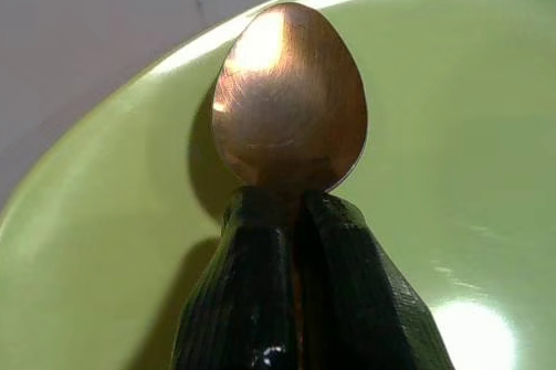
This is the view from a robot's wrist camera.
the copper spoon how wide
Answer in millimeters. Side to side, the width of the copper spoon is about 44 mm.
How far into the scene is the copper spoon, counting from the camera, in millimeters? The camera's distance to the copper spoon comes out to 117 mm.
